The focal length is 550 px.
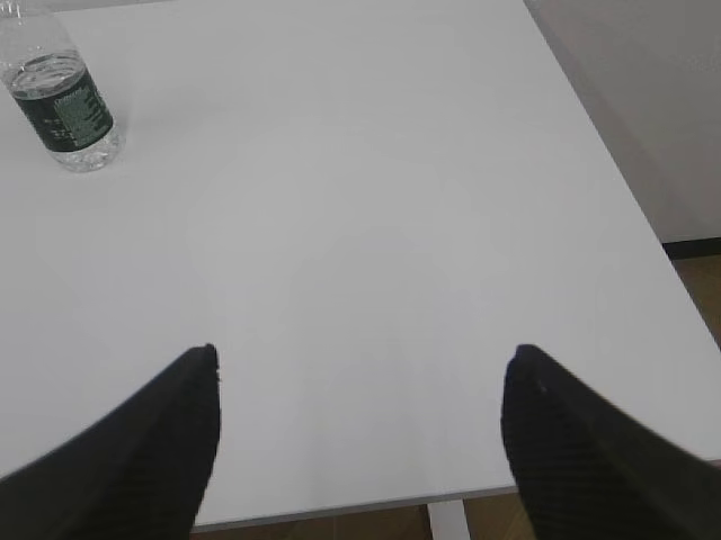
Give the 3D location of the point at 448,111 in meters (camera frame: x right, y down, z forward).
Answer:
(0.080, -0.128, 0.513)

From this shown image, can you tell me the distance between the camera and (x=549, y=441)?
9.6cm

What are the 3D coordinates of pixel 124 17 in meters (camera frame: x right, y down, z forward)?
(-0.262, -0.256, 0.613)

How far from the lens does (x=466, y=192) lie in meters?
0.453

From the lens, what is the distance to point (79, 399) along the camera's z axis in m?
0.354

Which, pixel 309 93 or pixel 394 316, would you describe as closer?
pixel 394 316

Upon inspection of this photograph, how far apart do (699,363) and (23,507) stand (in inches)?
15.57

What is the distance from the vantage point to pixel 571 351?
1.206 feet

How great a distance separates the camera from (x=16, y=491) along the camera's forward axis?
0.230 feet

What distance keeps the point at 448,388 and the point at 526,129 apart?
260 mm

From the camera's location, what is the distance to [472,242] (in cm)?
42.3

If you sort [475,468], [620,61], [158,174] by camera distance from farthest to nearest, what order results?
[620,61]
[158,174]
[475,468]

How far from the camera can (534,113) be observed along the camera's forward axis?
1.673 feet

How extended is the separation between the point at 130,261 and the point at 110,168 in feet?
0.353

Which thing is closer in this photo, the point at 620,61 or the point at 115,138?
the point at 115,138

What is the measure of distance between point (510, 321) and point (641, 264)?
0.369 feet

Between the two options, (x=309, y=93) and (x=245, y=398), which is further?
(x=309, y=93)

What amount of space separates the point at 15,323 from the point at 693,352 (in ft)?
1.511

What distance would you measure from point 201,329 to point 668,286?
331 millimetres

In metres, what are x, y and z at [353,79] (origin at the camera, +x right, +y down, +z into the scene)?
(-0.010, -0.167, 0.543)

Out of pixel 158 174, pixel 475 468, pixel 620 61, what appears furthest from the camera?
pixel 620 61

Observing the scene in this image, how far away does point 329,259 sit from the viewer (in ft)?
1.365

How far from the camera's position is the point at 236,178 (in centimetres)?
46.8
